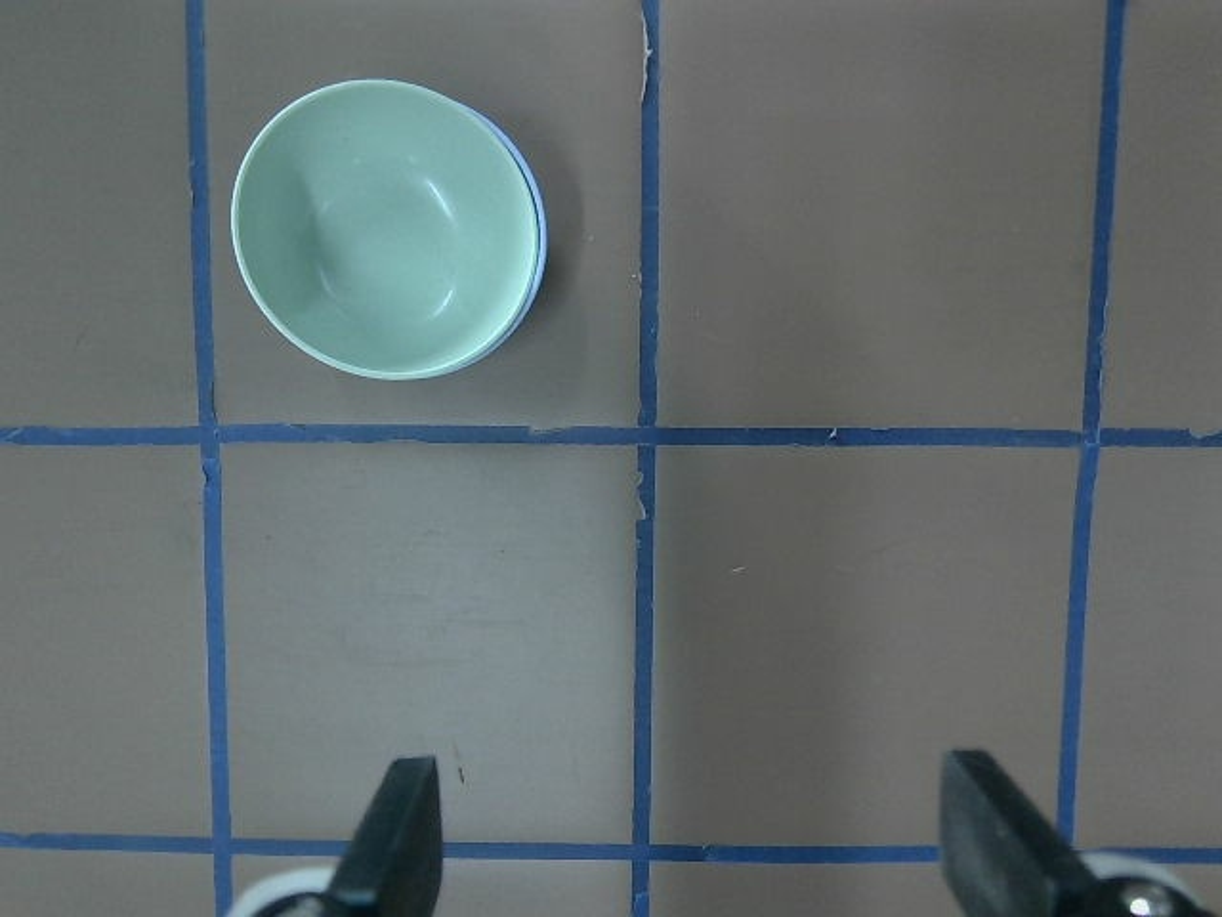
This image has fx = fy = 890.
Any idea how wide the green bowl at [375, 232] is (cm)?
Around 14.3 centimeters, I'd say.

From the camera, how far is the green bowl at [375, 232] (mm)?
Its depth is about 461 millimeters.

